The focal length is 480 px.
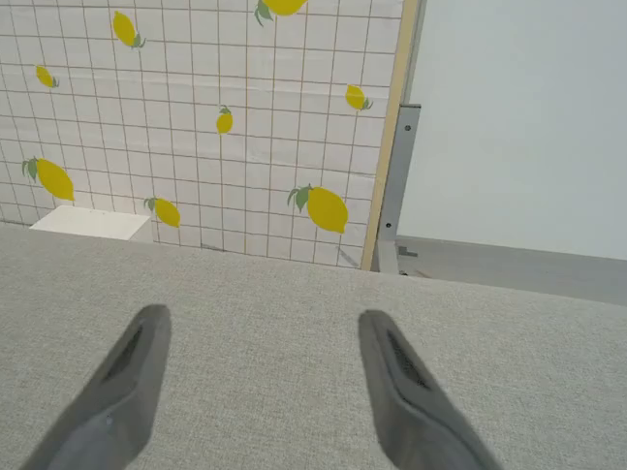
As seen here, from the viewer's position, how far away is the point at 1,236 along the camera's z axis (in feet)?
1.46

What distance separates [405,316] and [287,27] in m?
0.60

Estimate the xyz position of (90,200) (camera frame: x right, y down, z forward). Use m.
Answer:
(-0.480, -0.078, 0.992)

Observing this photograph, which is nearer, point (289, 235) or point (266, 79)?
point (266, 79)

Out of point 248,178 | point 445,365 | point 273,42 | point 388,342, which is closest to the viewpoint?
point 388,342

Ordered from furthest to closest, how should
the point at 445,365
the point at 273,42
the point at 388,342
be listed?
the point at 273,42 > the point at 445,365 > the point at 388,342

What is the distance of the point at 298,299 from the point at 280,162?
55.9cm

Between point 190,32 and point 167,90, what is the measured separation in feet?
0.36

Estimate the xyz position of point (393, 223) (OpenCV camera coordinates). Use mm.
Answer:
(182, -25, 1136)

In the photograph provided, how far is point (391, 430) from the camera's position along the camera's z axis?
8.6 cm

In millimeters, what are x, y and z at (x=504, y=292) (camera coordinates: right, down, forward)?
(169, 52, 449)

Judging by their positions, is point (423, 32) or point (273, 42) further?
point (423, 32)

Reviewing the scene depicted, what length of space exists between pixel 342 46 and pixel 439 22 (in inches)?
10.09

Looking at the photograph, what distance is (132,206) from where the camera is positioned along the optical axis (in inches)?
38.91

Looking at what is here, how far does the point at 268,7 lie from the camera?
800 mm

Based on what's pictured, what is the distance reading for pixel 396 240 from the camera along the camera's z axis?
3.847 feet

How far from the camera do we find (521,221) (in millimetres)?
1129

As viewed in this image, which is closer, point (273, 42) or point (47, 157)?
point (273, 42)

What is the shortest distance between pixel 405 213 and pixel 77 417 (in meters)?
1.10

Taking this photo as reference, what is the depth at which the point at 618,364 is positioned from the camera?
0.37 metres

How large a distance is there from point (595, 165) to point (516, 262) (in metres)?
0.26

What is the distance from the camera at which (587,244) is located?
113.8 centimetres

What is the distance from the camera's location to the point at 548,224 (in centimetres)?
112.5
